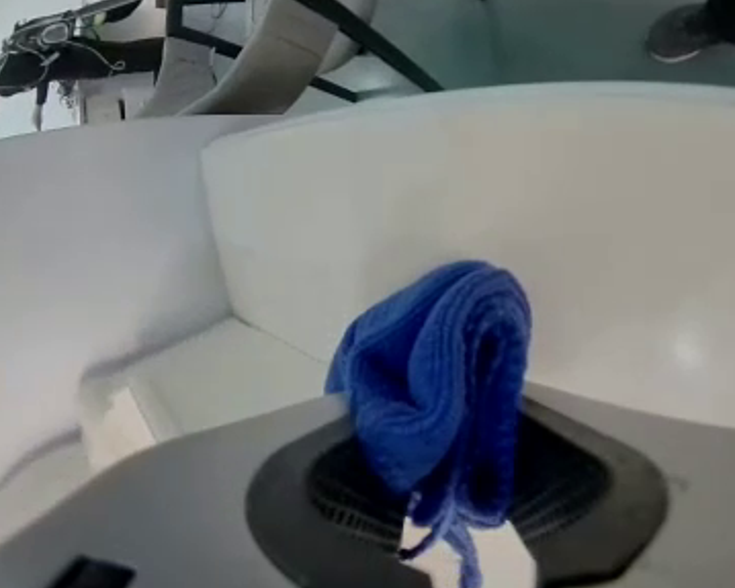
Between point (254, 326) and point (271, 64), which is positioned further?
point (271, 64)

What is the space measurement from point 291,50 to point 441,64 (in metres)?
0.60

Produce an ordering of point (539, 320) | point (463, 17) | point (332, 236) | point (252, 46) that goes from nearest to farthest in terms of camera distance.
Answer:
1. point (539, 320)
2. point (332, 236)
3. point (252, 46)
4. point (463, 17)

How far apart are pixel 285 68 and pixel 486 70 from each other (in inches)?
23.67

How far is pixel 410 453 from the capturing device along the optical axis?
0.266 feet

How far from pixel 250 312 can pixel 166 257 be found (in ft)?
0.24

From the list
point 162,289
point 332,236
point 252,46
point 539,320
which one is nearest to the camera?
point 539,320

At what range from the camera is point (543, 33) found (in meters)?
0.52

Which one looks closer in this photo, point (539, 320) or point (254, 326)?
point (539, 320)

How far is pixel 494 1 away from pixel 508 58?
0.601 feet

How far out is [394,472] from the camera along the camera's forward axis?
0.275 feet

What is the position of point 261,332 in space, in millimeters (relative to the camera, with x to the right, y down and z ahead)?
(-75, 28, 226)

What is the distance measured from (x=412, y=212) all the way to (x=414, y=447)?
7.6cm

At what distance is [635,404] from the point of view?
0.260 ft

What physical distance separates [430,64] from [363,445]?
39.59 inches

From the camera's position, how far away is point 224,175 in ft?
0.64

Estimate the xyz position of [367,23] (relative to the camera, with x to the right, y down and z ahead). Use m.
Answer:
(-0.026, -0.449, 0.407)

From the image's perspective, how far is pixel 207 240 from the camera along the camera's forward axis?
232 mm

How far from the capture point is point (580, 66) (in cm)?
50.4

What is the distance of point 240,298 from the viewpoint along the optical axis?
0.23m

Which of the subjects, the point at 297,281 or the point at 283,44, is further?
the point at 283,44

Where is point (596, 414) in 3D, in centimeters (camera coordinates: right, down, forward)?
(6.0, 3.7, 7.0)

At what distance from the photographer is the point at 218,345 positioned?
22.1 cm
